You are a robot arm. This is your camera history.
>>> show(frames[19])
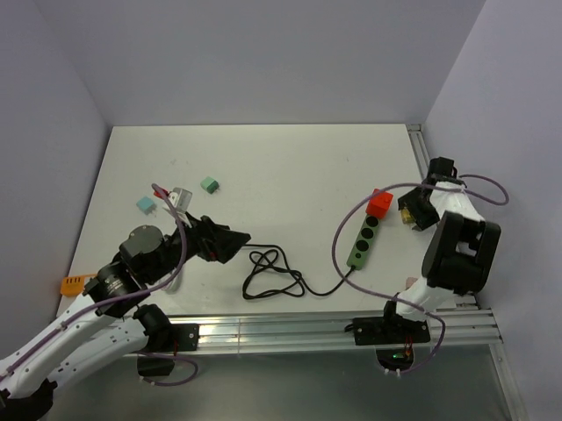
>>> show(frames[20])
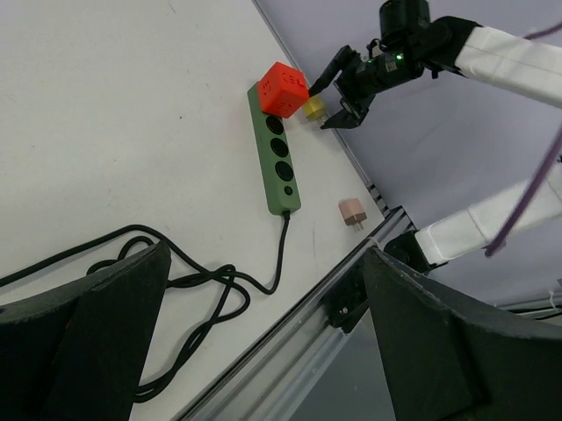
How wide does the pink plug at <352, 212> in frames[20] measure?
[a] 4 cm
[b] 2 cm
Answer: [a]
